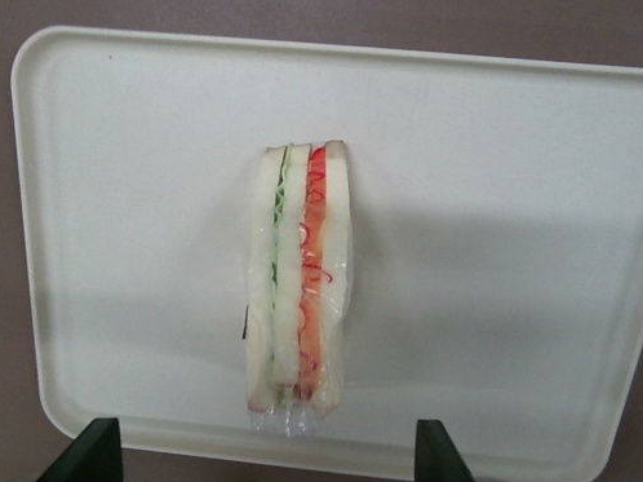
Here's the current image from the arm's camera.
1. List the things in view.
A wrapped sandwich, a white tray, a brown surface and dark gripper fingers.
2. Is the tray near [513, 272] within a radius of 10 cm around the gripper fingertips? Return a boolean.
false
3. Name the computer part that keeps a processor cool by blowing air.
A fan.
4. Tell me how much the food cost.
I can't tell its price from the photo.
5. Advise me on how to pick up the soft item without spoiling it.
Grip it gently, without squeezing.
